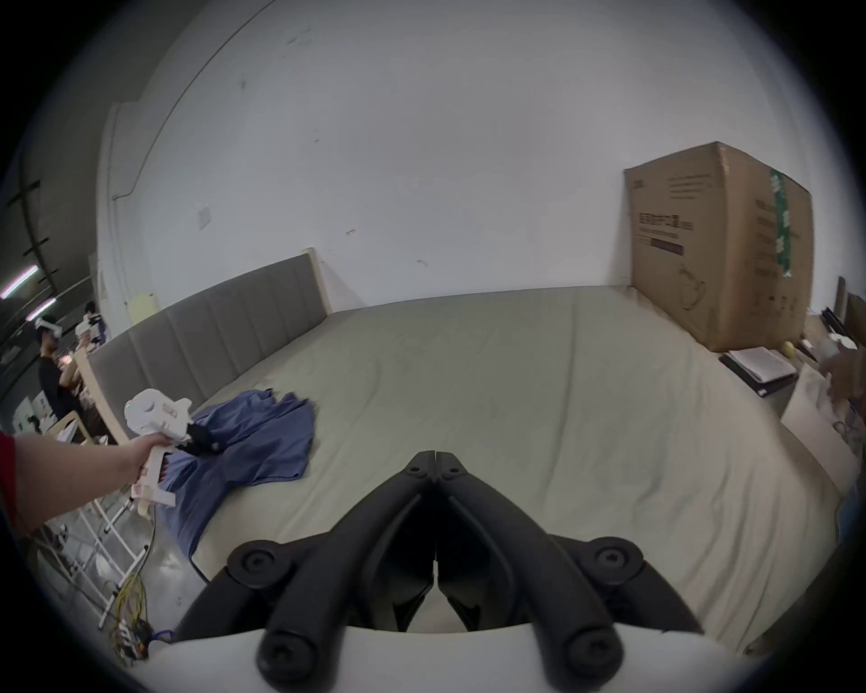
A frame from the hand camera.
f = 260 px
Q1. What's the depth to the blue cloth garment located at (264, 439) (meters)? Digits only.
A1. 0.413

